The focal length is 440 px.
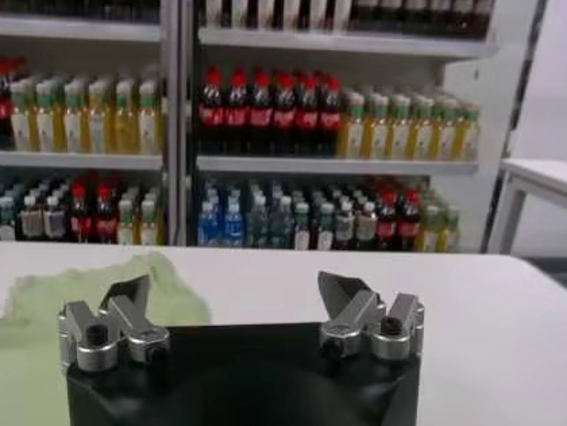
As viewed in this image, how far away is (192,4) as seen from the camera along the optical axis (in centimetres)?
114.1

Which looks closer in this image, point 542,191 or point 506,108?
point 542,191

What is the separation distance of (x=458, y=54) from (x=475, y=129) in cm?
23.1

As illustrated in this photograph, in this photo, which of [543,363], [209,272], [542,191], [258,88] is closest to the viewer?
[543,363]

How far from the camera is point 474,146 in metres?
1.427

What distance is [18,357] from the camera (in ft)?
1.111

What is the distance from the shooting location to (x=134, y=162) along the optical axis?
4.213ft

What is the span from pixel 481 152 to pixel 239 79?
0.794 m

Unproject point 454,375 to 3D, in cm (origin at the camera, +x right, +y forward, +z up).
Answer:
(14.0, 37.6, -13.4)

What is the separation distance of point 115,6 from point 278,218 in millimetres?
784

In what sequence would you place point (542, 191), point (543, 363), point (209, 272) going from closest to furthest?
point (543, 363) → point (209, 272) → point (542, 191)

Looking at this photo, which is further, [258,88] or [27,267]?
[258,88]

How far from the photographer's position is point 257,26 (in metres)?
1.290

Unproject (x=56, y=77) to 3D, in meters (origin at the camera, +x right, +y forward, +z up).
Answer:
(-0.724, 1.344, 0.429)

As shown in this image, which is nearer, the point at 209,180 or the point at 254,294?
the point at 254,294

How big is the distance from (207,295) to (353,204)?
108.6cm

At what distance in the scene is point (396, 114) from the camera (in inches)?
54.05

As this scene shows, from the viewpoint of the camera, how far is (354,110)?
4.434 ft

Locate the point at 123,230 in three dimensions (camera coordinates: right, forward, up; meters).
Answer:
(-0.505, 1.354, -0.055)

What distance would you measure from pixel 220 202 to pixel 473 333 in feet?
3.649

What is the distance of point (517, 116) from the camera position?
1304mm

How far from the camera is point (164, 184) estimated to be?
128.3cm

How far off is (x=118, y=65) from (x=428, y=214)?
116.8cm
